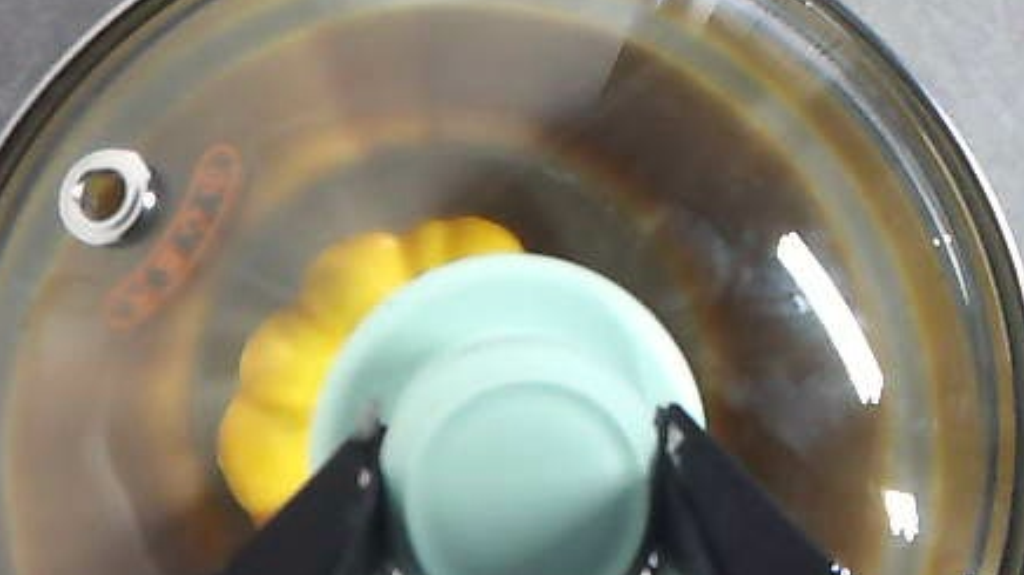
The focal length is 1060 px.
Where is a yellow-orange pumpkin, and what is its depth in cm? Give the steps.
Location: (283, 381)
Endpoints: (219, 466), (453, 219)
Size in the image = √((453 - 219)² + (466 - 219)²) = 340 px
Actual size ≈ 4.9 cm
Depth = focal length · actual size / size in the image = 1060 · 4.9 / 340 = 15.3 cm
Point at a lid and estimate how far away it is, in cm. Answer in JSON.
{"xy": [740, 146], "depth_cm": 16.1}
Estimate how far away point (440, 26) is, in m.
0.157
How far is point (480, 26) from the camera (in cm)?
15.8
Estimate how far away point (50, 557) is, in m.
0.148
